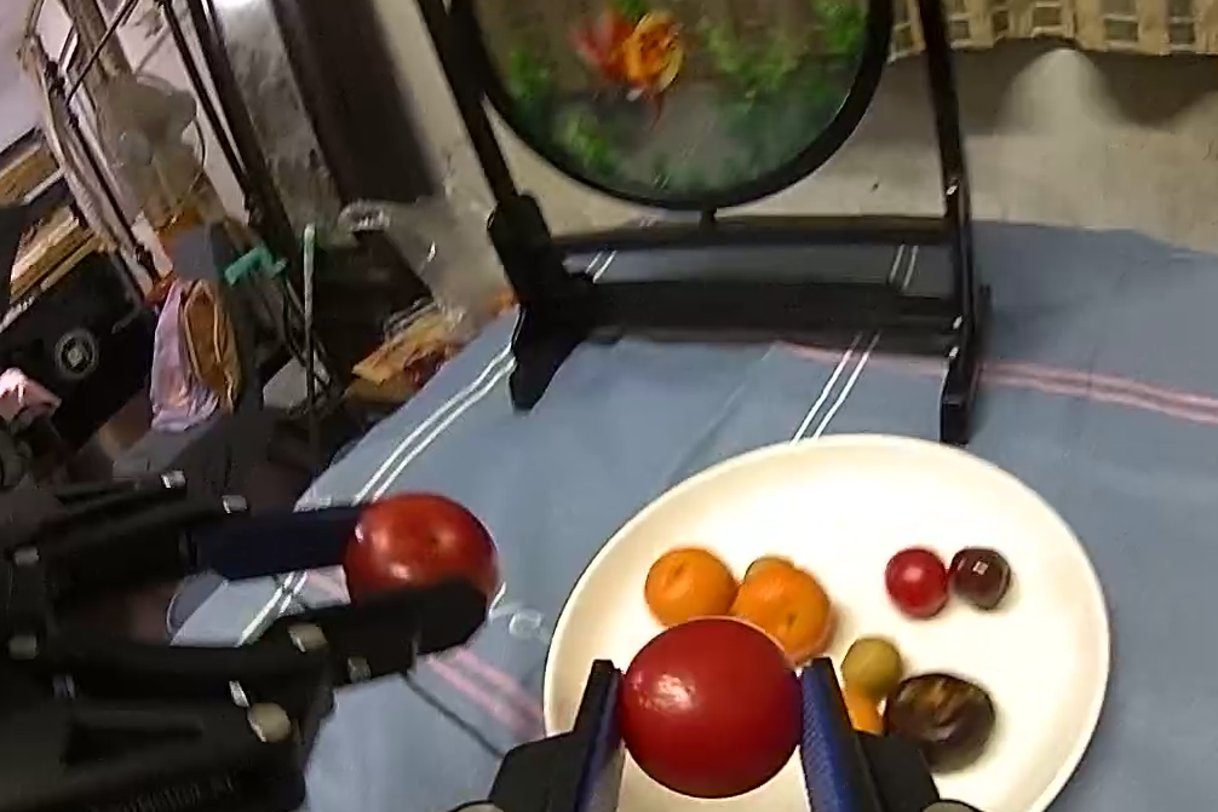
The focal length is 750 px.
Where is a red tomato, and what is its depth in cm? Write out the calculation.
Pixel: (710, 700)
Edges: (710, 617), (710, 796)
Apparent size = 796 - 617 = 179 px
True size ≈ 2.8 cm
Depth = focal length × true size / apparent size = 750 × 2.8 / 179 = 11.7 cm
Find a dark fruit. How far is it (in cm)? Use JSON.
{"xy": [978, 574], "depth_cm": 32.2}
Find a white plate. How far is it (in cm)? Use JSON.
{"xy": [837, 504], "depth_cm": 39.9}
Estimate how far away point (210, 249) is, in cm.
157.4
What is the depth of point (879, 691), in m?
0.30
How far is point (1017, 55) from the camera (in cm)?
82.6
